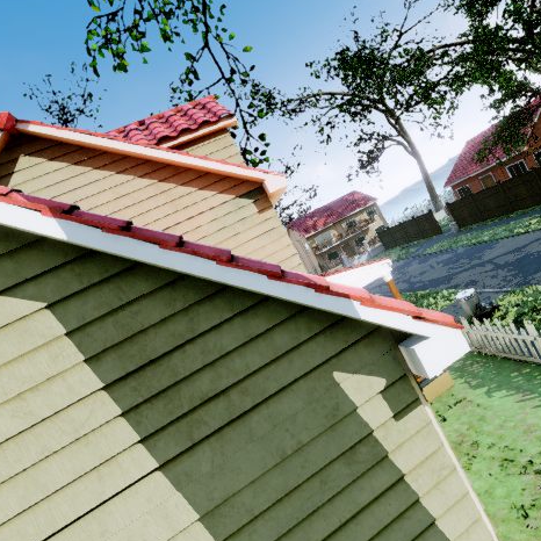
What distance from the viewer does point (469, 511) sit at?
343cm

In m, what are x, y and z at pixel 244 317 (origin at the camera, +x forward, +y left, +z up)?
(3.28, 0.21, -0.40)

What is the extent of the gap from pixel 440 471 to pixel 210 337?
246 cm

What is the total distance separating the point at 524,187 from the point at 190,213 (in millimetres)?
24863

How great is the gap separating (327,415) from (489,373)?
724 cm

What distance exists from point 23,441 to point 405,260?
31.6 m

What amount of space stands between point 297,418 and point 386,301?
50.3 inches

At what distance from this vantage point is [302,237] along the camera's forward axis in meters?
55.7

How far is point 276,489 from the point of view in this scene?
319 centimetres

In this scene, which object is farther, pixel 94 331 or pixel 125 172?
pixel 125 172

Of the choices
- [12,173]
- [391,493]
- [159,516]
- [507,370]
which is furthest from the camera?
[507,370]

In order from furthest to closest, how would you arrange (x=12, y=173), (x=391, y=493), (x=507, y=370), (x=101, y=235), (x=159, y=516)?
(x=507, y=370) → (x=12, y=173) → (x=391, y=493) → (x=159, y=516) → (x=101, y=235)

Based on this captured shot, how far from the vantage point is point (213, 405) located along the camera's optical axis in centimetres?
319

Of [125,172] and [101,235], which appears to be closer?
[101,235]

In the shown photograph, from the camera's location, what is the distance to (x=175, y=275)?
3208mm

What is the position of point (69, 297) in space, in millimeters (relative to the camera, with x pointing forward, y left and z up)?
(3088, 1555, -202)

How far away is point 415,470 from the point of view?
134 inches

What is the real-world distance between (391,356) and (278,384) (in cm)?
109

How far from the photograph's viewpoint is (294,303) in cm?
335

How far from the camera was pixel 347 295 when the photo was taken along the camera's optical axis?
3.12 metres

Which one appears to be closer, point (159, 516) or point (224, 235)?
point (159, 516)

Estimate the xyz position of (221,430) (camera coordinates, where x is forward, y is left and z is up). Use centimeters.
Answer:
(318, 39, -130)

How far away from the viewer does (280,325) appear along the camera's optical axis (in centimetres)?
333
